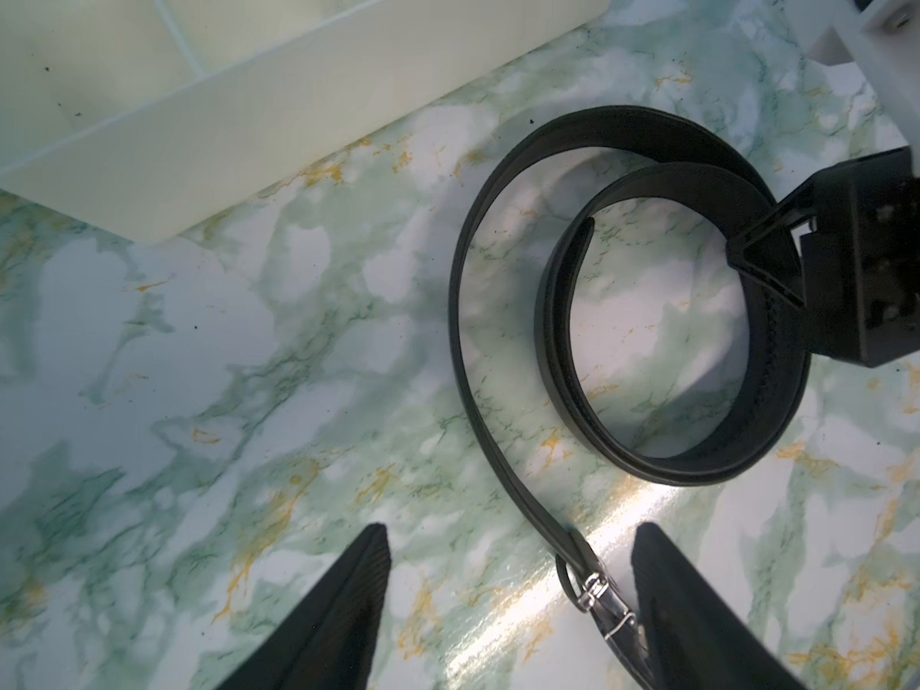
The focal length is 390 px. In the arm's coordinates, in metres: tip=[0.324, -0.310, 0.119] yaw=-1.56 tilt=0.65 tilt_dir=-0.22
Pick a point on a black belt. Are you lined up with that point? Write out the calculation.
Black belt: pixel (702, 174)
Going straight down, the gripper lands at: (464, 468)
Offset right in the image ≈ 0.123 m
Offset up in the image ≈ 0.143 m
Image right, in the arm's axes = (cos(yaw), sin(yaw)) = (cos(-1.56), sin(-1.56)) = (0.011, -1.000)
Image up, in the arm's axes = (-sin(yaw), cos(yaw)) = (1.000, 0.011)
Move = offset right * image right + offset up * image up = 0.123 * (0.011, -1.000) + 0.143 * (1.000, 0.011) = (0.144, -0.121) m
Target = tip + move = (0.324, -0.310) + (0.144, -0.121) = (0.468, -0.431) m
Distance to move = sqrt(0.144^2 + (-0.121)^2) = 0.188 m
Lined up (within 0.02 m)? 0.188 >= 0.02, so no
